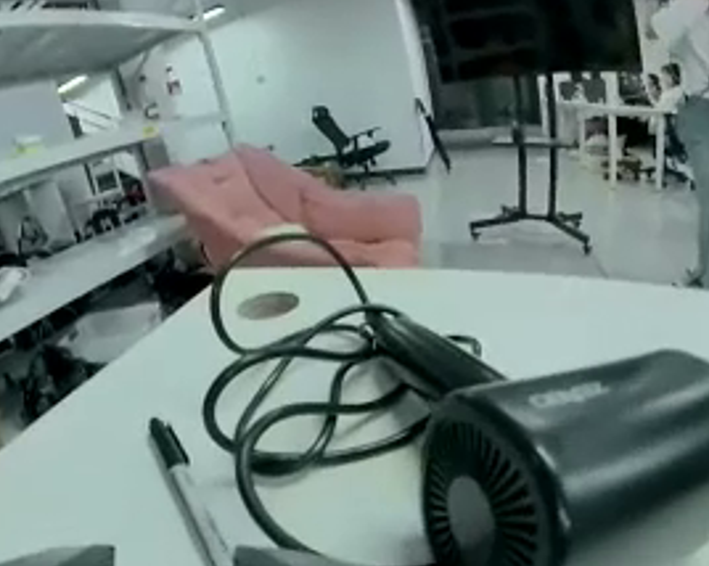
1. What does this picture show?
It shows a black hair dryer and a marker on a white table in a workspace with a pink armchair, shelves and a screen on a stand.
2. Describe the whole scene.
A black hair dryer with a coiled cord lies on a white table beside a marker with a black cap. Behind the table is a pink armchair, with metal shelving to the left and a large screen on a wheeled stand to the right. Farther back in the bright room are a black office chair, white desks and some people.
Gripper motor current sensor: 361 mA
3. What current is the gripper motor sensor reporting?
The gripper motor sensor reports 361 mA.
4. Estimate depth: the slim black pen at (181, 493). Give it in m.
0.16 metres.
5. Is the surface at (437, 249) nearer the camera than the surface at (408, 445), or is it the reverse?
The surface at (408, 445).
6. Measure how much further back the surface at (70, 218) is relative to the pink upholstered armchair at (284, 215). Give it in m.
1.57 metres.
